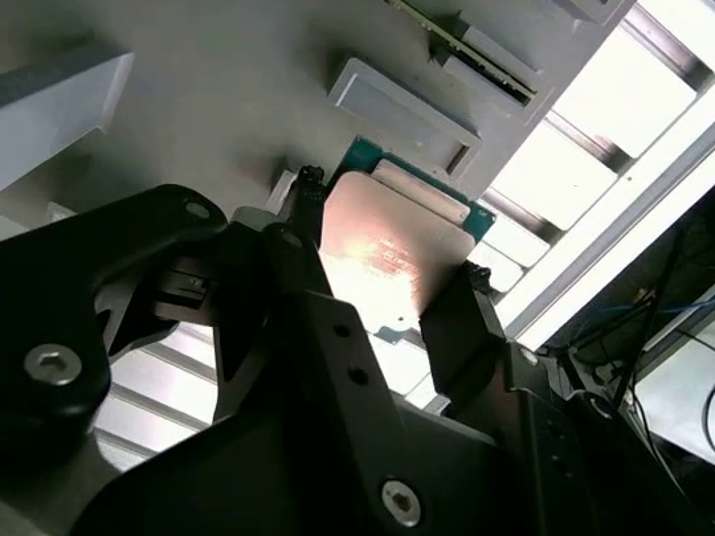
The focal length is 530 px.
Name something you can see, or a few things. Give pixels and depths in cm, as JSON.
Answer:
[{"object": "cpu", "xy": [389, 238], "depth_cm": 14.1}]

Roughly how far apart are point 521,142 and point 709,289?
3.352ft

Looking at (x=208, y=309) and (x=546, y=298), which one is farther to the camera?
(x=546, y=298)

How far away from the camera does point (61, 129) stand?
0.542 feet

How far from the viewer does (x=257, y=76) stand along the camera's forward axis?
0.193 m

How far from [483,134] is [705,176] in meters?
0.099

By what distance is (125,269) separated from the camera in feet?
0.281

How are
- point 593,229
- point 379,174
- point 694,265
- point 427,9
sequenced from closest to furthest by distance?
point 379,174 → point 427,9 → point 593,229 → point 694,265

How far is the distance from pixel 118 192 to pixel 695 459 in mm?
1751

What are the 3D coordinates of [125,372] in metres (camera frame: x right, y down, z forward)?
(-0.125, 0.056, 0.277)

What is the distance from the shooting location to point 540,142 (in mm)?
214

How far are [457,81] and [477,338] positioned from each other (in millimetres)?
107

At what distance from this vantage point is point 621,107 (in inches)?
8.16

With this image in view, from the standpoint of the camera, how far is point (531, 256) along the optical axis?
24.2 cm

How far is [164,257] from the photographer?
96 mm

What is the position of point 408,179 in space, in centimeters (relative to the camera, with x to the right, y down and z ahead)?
(1.3, -2.2, 13.5)

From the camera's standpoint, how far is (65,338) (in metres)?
0.067

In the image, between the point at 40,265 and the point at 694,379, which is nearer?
the point at 40,265
